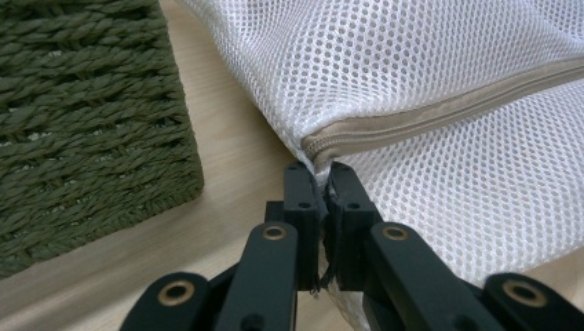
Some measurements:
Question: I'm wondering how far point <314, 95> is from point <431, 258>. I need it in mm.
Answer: 88 millimetres.

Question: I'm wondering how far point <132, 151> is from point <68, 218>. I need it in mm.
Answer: 39 millimetres.

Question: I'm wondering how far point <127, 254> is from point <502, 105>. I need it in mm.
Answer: 225 millimetres.

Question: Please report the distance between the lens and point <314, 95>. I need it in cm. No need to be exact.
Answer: 13 centimetres.

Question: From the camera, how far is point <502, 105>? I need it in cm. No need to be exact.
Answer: 18 centimetres.

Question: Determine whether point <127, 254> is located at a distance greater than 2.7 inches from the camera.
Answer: Yes.

